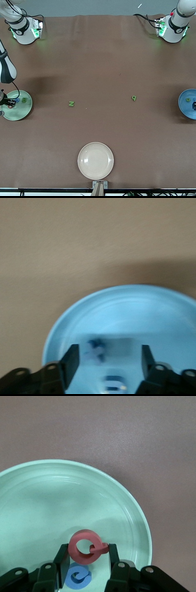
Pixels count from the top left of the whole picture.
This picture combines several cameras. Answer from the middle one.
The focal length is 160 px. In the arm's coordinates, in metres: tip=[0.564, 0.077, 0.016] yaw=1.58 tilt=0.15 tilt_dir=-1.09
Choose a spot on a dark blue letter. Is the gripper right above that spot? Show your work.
Dark blue letter: at (96, 347)
Going straight down, the gripper lands at: (112, 350)
Gap right in the picture ~ -0.017 m
Gap up in the picture ~ 0.005 m
Picture right, in the arm's axes = (cos(yaw), sin(yaw)) = (cos(1.58), sin(1.58)) = (-0.009, 1.000)
Picture up, in the arm's axes = (-sin(yaw), cos(yaw)) = (-1.000, -0.009)
Move = gap right * picture right + gap up * picture up = -0.017 * (-0.009, 1.000) + 0.005 * (-1.000, -0.009) = (-0.005, -0.017) m
Target = tip + move = (0.564, 0.077) + (-0.005, -0.017) = (0.559, 0.060) m
Length of the move = sqrt((-0.005)**2 + (-0.017)**2) = 0.018 m
Lined up (within 0.02 m)? 0.018 < 0.02, so yes
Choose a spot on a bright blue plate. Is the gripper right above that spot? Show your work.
Bright blue plate: at (183, 325)
Going straight down, the gripper lands at: (112, 350)
Gap right in the picture ~ 0.076 m
Gap up in the picture ~ 0.032 m
Picture right, in the arm's axes = (cos(yaw), sin(yaw)) = (cos(1.58), sin(1.58)) = (-0.009, 1.000)
Picture up, in the arm's axes = (-sin(yaw), cos(yaw)) = (-1.000, -0.009)
Move = gap right * picture right + gap up * picture up = 0.076 * (-0.009, 1.000) + 0.032 * (-1.000, -0.009) = (-0.033, 0.076) m
Target = tip + move = (0.564, 0.077) + (-0.033, 0.076) = (0.531, 0.153) m
Length of the move = sqrt((-0.033)**2 + 0.076**2) = 0.083 m
Lined up (within 0.02 m)? 0.083 >= 0.02, so no
